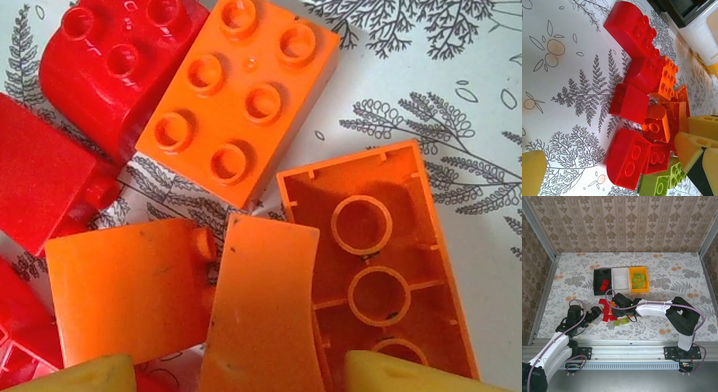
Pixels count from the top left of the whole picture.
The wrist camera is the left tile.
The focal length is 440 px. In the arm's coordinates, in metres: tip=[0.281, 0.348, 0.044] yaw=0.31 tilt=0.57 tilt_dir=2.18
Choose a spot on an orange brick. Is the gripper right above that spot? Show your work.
Orange brick: at (259, 352)
Spot straight below the gripper: (239, 373)
Offset right in the picture: about 0.005 m
Offset up in the picture: about 0.005 m
Picture right, in the arm's axes = (cos(yaw), sin(yaw)) = (cos(0.31), sin(0.31)) = (0.952, 0.305)
Picture up, in the arm's axes = (-sin(yaw), cos(yaw)) = (-0.305, 0.952)
Move = offset right * picture right + offset up * picture up = 0.005 * (0.952, 0.305) + 0.005 * (-0.305, 0.952) = (0.003, 0.006) m
New position = tip + move = (0.281, 0.348) + (0.003, 0.006) = (0.284, 0.354) m
Distance to move = sqrt(0.003^2 + 0.006^2) = 0.007 m
Lined up (within 0.02 m)? 0.007 < 0.02, so yes
